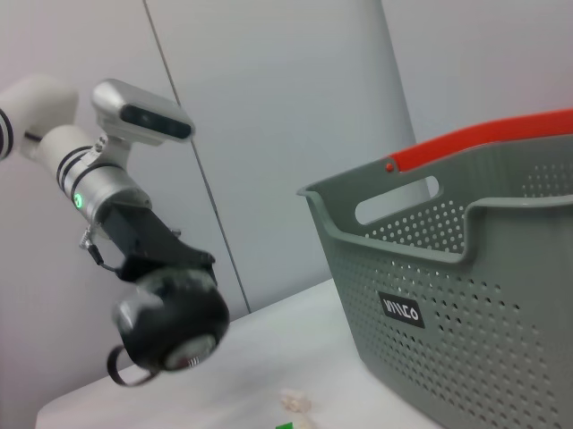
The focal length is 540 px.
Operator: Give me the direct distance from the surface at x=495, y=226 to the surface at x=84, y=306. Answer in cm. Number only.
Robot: 63.5
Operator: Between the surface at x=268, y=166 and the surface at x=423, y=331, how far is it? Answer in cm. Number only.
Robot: 48.9
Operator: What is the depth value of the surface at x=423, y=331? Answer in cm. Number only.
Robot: 39.4
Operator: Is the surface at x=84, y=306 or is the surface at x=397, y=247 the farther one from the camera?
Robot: surface at x=84, y=306
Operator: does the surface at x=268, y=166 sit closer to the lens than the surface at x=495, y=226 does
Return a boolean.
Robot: False
